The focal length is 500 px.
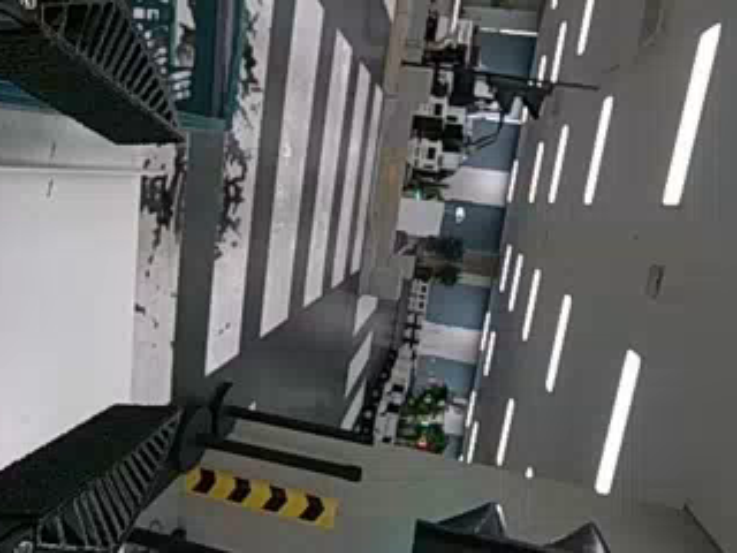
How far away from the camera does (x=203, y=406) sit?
2.542 meters

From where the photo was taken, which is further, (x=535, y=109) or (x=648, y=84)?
(x=535, y=109)

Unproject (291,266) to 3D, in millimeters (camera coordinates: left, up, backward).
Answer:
(571, 77, -3694)

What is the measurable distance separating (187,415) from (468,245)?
1319.9cm

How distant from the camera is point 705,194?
10.651 ft

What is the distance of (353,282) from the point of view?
6381 mm

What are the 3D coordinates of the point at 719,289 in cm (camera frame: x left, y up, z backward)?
(-203.7, -7.3, -290.3)

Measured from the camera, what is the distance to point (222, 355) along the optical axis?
9.050 ft

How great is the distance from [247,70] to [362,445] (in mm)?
2251

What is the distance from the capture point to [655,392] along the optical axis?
11.408 ft

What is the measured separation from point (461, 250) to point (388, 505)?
12879 mm

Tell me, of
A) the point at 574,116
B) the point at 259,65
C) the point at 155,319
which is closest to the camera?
the point at 155,319

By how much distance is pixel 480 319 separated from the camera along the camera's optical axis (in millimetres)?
15332

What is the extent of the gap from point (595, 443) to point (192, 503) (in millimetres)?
3523

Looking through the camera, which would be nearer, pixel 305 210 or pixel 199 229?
pixel 199 229

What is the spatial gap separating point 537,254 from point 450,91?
3.285 metres

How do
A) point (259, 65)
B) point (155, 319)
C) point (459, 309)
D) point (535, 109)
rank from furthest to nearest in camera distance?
1. point (459, 309)
2. point (535, 109)
3. point (259, 65)
4. point (155, 319)

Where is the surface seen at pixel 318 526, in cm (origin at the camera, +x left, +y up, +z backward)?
(24.0, -120.9, -240.5)

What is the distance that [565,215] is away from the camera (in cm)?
717.8

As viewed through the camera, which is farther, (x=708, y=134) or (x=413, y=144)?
(x=413, y=144)

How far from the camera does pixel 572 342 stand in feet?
18.869

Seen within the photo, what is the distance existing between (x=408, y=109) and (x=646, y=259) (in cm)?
444.7

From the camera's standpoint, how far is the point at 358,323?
7.213m
